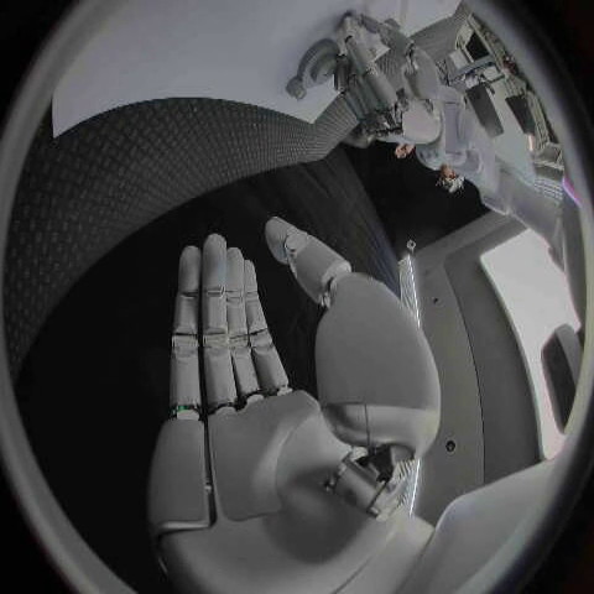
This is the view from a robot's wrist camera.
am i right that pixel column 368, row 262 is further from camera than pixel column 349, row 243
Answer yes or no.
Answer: Yes.
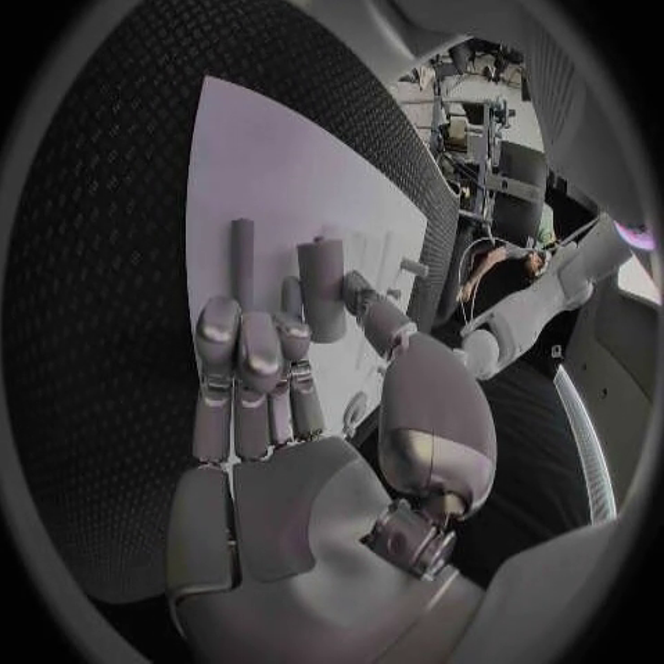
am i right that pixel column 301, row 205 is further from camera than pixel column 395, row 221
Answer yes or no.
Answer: No.
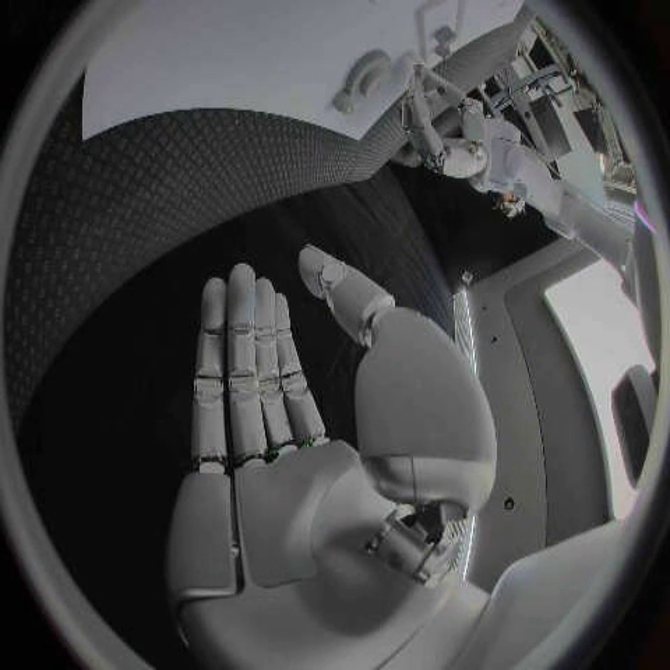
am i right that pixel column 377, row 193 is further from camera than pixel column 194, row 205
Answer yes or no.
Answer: Yes.
